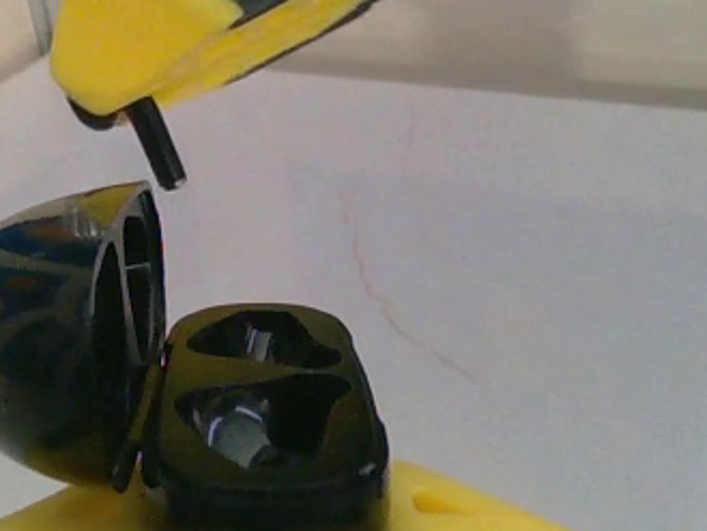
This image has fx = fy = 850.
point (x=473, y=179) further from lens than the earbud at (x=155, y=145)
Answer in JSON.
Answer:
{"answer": true}
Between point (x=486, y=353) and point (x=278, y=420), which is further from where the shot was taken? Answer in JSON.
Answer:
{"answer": "point (x=486, y=353)"}
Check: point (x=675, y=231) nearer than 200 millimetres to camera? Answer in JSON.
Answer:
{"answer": false}
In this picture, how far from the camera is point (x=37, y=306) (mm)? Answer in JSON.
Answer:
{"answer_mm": 61}
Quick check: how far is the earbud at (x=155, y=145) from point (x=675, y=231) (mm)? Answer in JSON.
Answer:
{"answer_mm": 388}
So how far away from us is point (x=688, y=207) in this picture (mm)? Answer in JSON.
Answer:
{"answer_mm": 506}
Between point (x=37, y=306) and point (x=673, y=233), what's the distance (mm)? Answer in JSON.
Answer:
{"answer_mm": 466}
